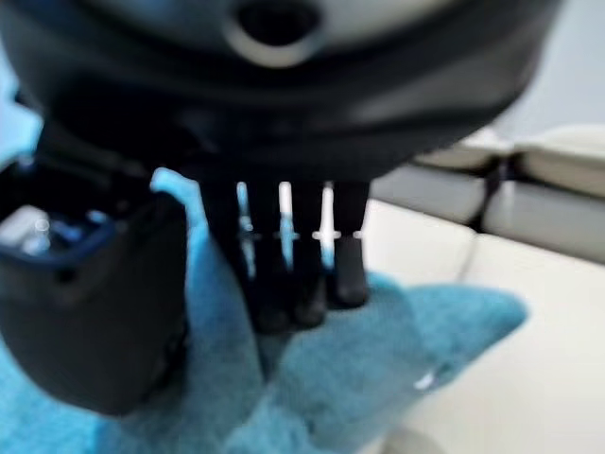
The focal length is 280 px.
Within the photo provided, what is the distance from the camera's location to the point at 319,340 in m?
0.10

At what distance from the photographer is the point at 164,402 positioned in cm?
8.3

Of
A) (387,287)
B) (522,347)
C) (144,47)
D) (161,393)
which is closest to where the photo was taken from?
(144,47)

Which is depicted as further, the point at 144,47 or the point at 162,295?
the point at 162,295

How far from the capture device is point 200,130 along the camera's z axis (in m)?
0.05

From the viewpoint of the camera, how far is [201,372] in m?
0.09

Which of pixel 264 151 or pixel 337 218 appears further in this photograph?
pixel 337 218

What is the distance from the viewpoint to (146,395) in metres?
0.08

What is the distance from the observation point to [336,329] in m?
0.10

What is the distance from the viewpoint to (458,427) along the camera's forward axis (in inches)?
6.14

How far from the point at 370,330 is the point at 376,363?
1.1 cm

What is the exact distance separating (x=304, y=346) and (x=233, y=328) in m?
0.03

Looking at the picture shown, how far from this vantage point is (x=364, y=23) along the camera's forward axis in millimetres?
41

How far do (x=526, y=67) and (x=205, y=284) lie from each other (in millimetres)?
98

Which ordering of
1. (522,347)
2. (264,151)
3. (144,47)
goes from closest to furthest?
(144,47) → (264,151) → (522,347)

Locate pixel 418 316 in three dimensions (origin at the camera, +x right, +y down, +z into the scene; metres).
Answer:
(0.042, 0.029, 0.103)

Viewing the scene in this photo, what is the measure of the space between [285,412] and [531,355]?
172mm

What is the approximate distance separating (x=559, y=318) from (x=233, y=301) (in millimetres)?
222

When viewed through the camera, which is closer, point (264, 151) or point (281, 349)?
point (264, 151)

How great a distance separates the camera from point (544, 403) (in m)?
0.16

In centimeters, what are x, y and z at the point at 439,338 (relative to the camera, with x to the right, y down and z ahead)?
(4.9, 3.6, 10.2)

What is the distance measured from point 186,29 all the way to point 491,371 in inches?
8.57

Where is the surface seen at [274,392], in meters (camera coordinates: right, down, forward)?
(-0.009, 0.051, 0.093)
